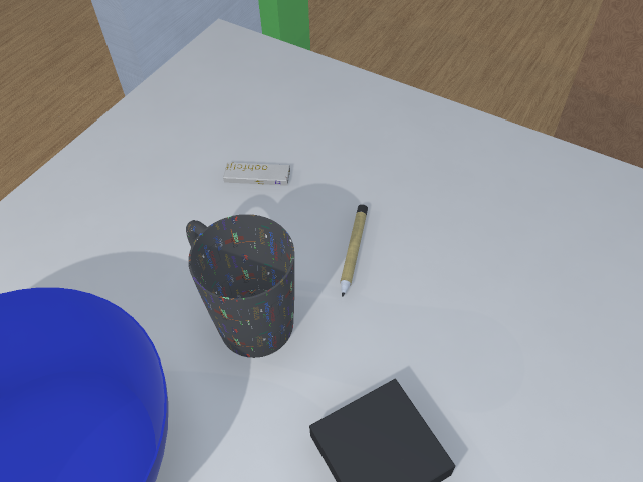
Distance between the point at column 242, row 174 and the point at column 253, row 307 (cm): 23.6
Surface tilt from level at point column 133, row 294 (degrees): 0
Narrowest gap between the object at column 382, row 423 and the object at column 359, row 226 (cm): 9.8
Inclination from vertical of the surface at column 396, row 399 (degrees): 90
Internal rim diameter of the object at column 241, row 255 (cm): 7.8
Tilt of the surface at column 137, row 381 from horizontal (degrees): 69
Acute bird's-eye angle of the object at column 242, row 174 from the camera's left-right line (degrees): 5
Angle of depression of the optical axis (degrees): 53
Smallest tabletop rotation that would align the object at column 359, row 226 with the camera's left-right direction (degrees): 78
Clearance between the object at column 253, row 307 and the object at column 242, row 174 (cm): 12.2
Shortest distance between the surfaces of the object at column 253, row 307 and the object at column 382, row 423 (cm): 7.8
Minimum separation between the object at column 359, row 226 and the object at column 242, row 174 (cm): 8.1
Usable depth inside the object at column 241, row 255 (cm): 9.9
